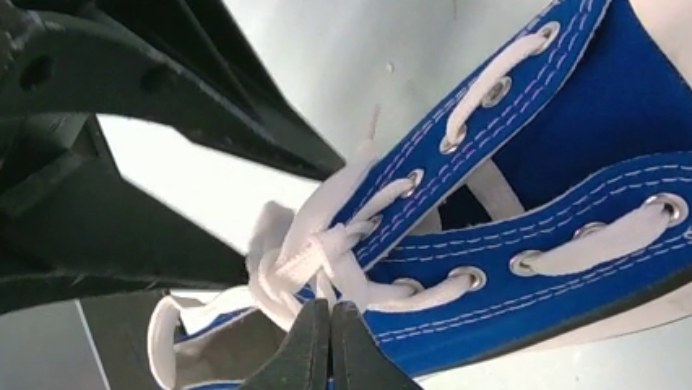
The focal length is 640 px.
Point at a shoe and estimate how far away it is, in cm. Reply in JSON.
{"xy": [639, 163], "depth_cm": 14.0}
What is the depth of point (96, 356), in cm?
48.5
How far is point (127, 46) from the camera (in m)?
0.131
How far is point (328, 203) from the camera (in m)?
0.177
